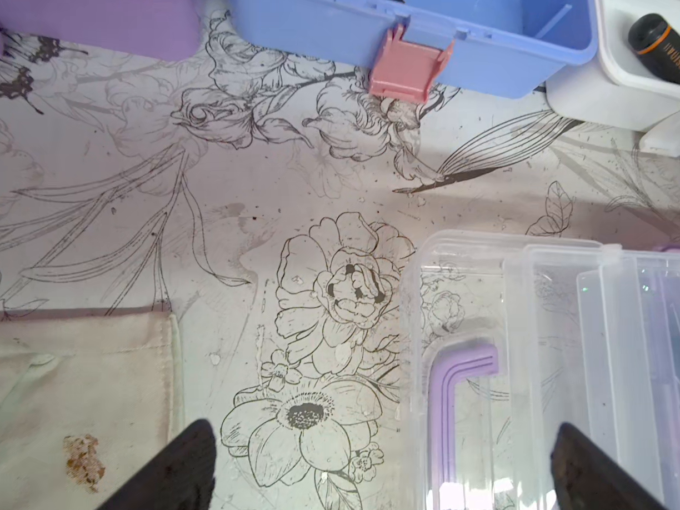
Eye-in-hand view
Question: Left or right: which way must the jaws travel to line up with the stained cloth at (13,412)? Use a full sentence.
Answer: To line up with the stained cloth at (13,412), the gripper must shift left.

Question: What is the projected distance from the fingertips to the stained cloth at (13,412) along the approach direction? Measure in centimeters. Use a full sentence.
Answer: The stained cloth at (13,412) lies ahead of the gripper tips, along the gripper axis, by 7.1 centimeters.

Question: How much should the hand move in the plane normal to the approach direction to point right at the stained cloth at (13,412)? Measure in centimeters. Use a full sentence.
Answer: To line the gripper up with the stained cloth at (13,412) in its own frame, it should move 19.5 centimeters to the left and 7.8 centimeters down.

